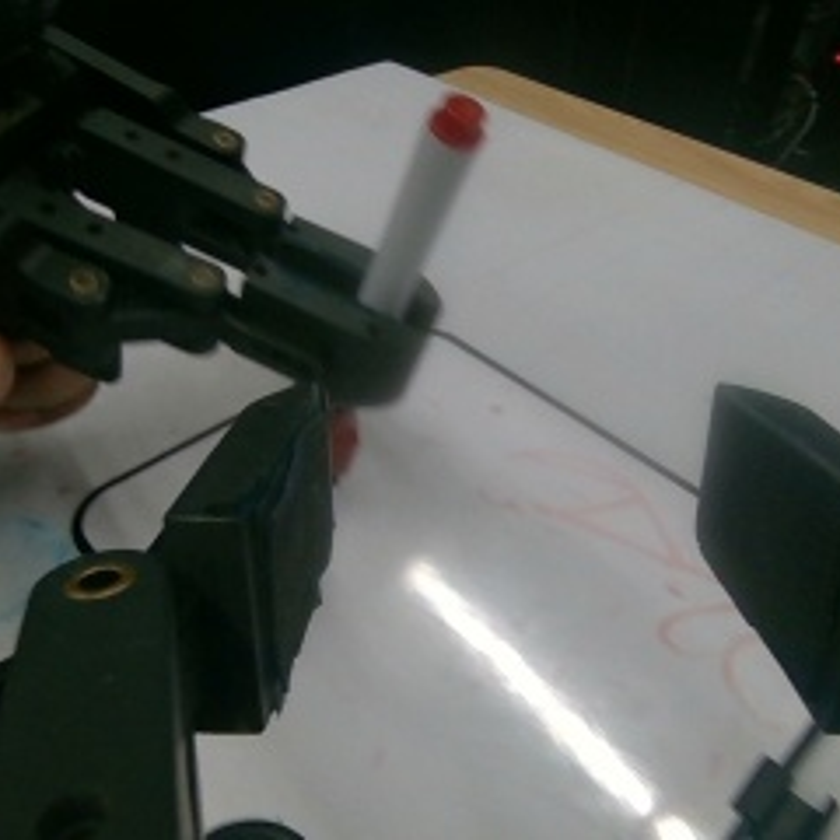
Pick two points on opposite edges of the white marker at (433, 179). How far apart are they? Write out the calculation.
Actual size ≈ 4.8 cm
Endpoints: (376, 309), (469, 98)
Size in the image = sqrt((469 - 376)^2 + (309 - 98)^2) = 231 px
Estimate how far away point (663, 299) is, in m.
0.347
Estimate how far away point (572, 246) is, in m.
0.380
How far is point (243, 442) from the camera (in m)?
0.082
